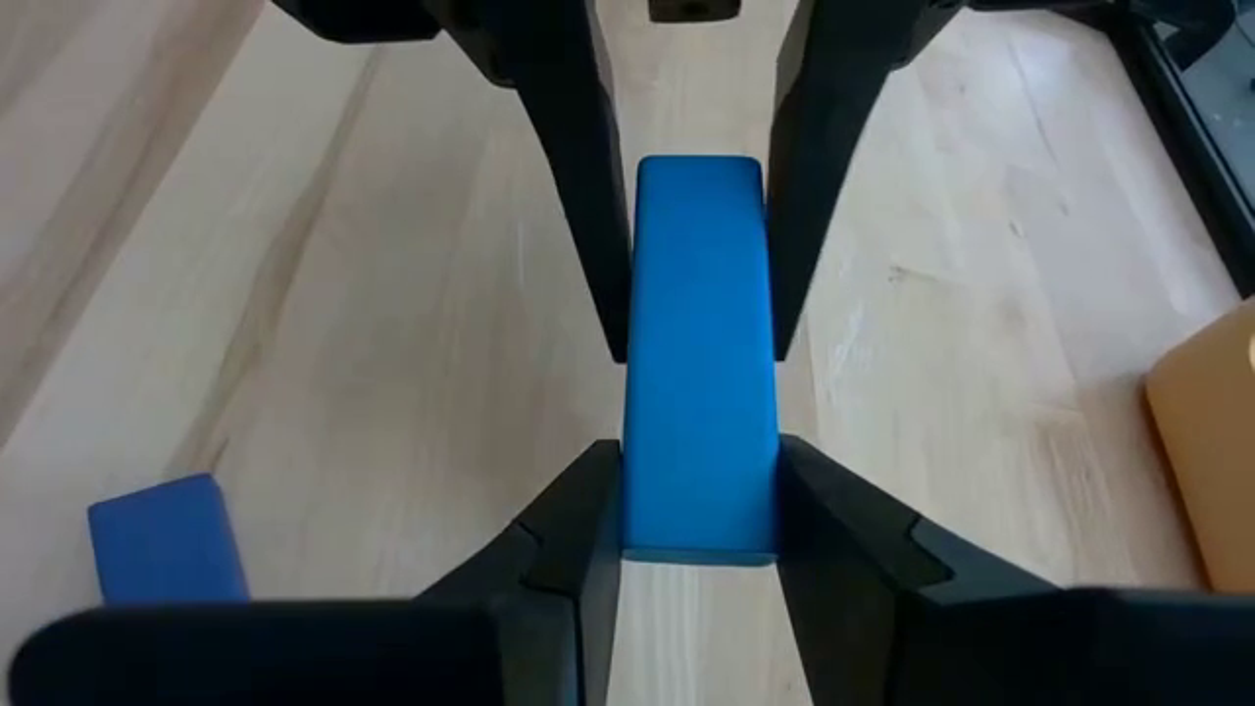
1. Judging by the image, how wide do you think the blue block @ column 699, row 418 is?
1.0 inches
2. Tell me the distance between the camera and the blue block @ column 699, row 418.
4.0 inches
